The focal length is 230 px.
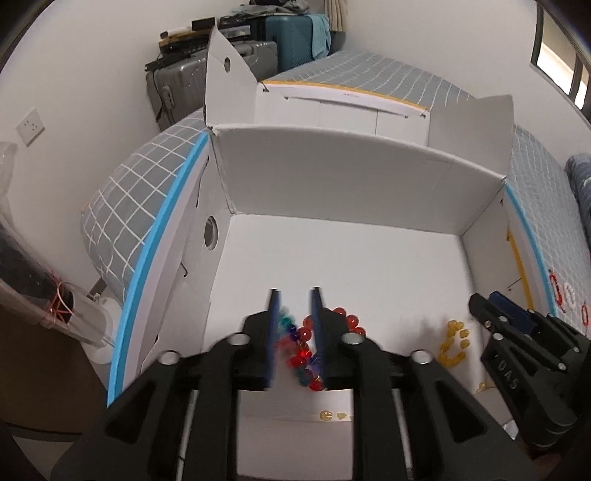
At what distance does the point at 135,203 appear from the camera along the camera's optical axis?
28.4 centimetres

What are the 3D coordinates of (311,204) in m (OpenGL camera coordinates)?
(0.020, 0.044, -0.255)

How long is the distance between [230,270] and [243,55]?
74.6 cm

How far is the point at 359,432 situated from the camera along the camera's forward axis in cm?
4.0

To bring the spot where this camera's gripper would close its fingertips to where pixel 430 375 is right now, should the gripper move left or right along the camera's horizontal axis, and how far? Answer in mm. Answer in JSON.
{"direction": "right", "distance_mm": 45}

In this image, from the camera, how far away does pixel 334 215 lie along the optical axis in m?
0.267

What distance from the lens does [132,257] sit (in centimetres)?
24.4

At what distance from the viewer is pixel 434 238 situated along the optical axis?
268mm

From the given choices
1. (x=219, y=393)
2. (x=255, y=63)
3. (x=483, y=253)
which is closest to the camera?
(x=219, y=393)

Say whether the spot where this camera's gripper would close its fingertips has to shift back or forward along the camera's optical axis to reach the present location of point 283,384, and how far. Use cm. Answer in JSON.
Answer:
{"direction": "forward", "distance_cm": 4.7}

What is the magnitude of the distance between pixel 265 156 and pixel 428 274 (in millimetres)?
227

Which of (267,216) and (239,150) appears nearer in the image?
(239,150)

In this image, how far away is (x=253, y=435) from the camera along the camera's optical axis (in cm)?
15.3

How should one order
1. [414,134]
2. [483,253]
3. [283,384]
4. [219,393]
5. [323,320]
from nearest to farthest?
[219,393], [323,320], [283,384], [483,253], [414,134]

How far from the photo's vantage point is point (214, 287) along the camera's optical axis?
226 mm

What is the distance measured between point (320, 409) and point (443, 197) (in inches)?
10.21

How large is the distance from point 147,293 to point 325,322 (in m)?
0.101

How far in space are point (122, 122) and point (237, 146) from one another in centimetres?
73.7

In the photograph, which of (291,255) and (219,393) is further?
(291,255)

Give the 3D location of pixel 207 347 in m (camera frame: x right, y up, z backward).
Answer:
(-0.084, -0.101, -0.192)

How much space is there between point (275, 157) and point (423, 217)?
0.629ft

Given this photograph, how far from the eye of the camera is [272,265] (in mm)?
242

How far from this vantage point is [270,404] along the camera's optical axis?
0.167 m

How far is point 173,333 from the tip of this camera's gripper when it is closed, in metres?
0.095

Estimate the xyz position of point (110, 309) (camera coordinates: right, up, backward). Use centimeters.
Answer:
(-77.6, -28.0, -69.9)

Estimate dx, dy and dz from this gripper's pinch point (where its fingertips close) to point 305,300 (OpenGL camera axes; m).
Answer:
(0.012, -0.022, -0.092)

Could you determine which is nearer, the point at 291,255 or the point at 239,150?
the point at 239,150
